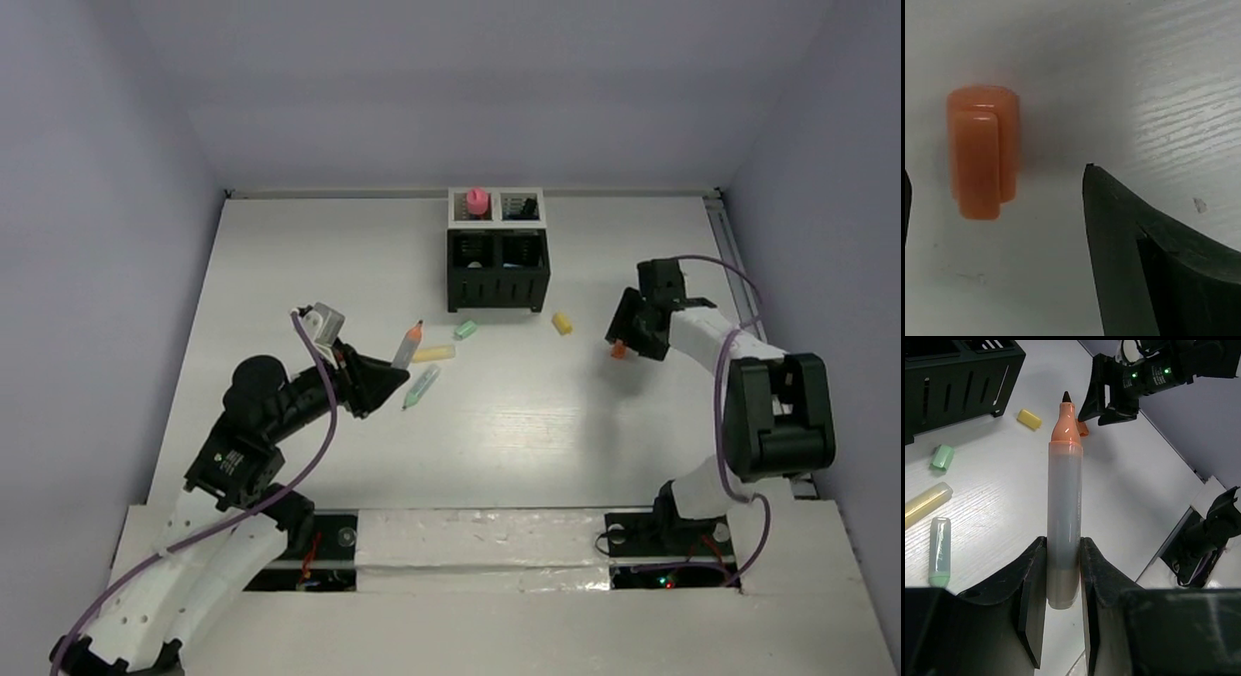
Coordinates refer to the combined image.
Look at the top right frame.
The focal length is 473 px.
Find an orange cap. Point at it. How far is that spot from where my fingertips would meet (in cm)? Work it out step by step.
Where the fingertips would meet: at (995, 178), depth: about 14.9 cm
Orange cap: at (984, 150), depth: about 16.0 cm
Ahead = object depth - fingertip depth = 16.0 - 14.9 = 1.1 cm
Right of the fingertips: about -0.4 cm
Down from the fingertips: about -0.8 cm
Straight-line distance = sqrt(ahead^2 + right^2 + down^2) = sqrt(1.1^2 + (-0.4)^2 + (-0.8)^2) = 1.4 cm
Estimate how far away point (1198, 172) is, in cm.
17.1
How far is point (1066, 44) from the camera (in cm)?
16.0
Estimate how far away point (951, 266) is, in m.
0.197
